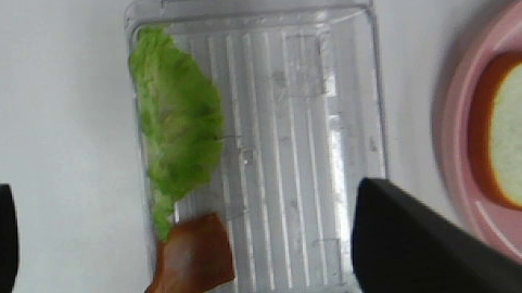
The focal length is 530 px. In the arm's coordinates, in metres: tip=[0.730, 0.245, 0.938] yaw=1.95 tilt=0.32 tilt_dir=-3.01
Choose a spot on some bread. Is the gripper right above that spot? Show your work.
Bread: pixel (500, 128)
Going straight down, the gripper lands at: (153, 126)
Gap right in the picture ≈ 0.207 m
Gap up in the picture ≈ -0.006 m
Picture right, in the arm's axes = (cos(yaw), sin(yaw)) = (cos(1.95), sin(1.95)) = (-0.370, 0.929)
Picture up, in the arm's axes = (-sin(yaw), cos(yaw)) = (-0.929, -0.370)
Move = gap right × picture right + gap up × picture up = 0.207 × (-0.370, 0.929) + (-0.006) × (-0.929, -0.370) = (-0.071, 0.195) m
New position = tip + move = (0.730, 0.245) + (-0.071, 0.195) = (0.659, 0.440) m
Distance to move = √((-0.071)² + 0.195²) = 0.208 m
Lined up (within 0.02 m)? 0.208 ≥ 0.02, so no
